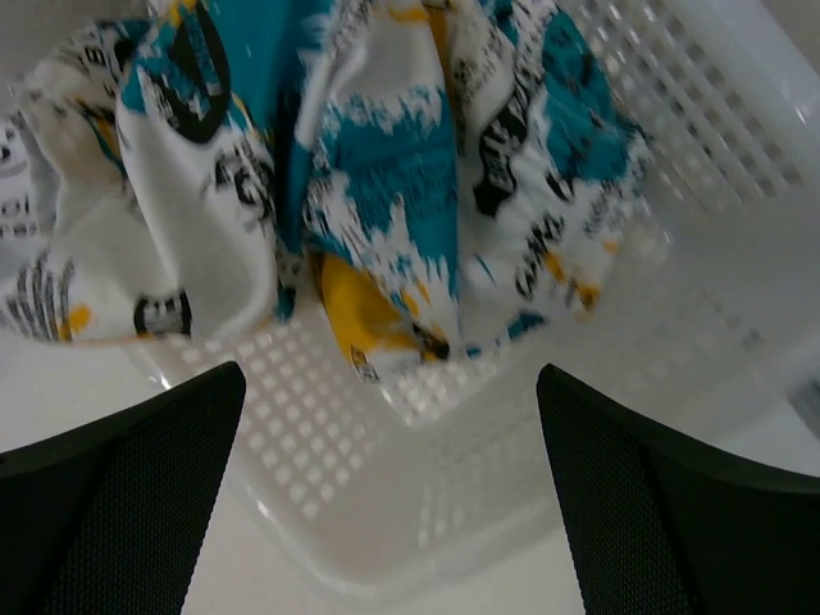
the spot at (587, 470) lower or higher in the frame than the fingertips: lower
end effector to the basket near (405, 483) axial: 1.8 cm
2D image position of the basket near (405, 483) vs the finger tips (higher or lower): lower
